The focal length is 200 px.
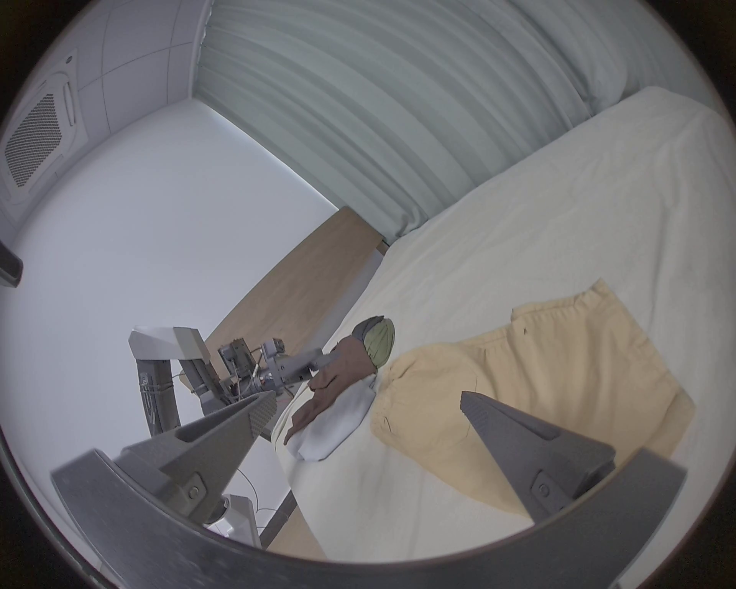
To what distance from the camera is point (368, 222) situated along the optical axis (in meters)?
1.419

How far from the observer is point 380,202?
128.8 centimetres

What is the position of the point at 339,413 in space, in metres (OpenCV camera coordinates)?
(-0.069, 0.298, 0.454)

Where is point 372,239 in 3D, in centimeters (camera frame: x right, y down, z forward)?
(4.2, -41.7, 145.4)

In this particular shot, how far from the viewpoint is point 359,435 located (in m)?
0.389

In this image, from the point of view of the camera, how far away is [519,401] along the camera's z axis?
198 mm

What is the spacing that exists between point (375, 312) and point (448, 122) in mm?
1008

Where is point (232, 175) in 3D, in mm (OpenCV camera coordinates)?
(-943, -835, 1094)

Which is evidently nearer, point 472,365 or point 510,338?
point 510,338

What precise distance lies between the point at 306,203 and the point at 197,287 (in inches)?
36.08

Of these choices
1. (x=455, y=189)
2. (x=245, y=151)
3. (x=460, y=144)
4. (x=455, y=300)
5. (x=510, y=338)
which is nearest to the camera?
(x=510, y=338)

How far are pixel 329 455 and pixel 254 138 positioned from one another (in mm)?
1998

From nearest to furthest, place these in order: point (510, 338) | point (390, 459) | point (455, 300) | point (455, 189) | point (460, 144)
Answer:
point (510, 338) < point (390, 459) < point (455, 300) < point (460, 144) < point (455, 189)

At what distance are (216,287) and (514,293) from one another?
4.066 feet

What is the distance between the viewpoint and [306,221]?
4.294ft

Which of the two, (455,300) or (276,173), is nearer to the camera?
(455,300)

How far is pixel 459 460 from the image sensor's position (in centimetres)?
20.4

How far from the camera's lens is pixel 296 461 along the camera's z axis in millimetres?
462

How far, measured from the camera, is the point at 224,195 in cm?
104.2

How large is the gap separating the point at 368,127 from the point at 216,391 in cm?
138.5

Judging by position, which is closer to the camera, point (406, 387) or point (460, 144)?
point (406, 387)

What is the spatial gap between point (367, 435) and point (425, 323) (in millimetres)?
302

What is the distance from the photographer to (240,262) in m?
1.014
